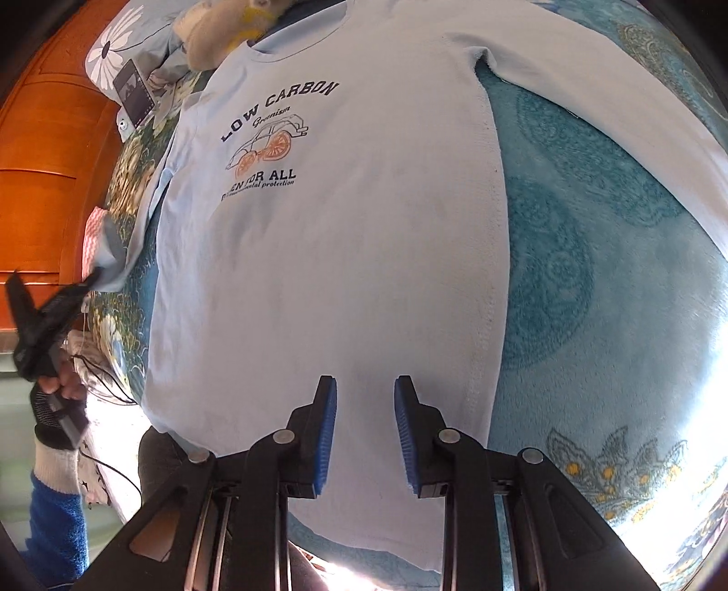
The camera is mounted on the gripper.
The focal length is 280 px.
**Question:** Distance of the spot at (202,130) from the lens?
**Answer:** 24.0 centimetres.

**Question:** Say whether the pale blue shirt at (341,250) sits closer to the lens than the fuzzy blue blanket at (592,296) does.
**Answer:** No.

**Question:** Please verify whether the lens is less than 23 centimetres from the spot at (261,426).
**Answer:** Yes.

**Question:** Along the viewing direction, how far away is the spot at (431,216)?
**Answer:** 13.5 centimetres.

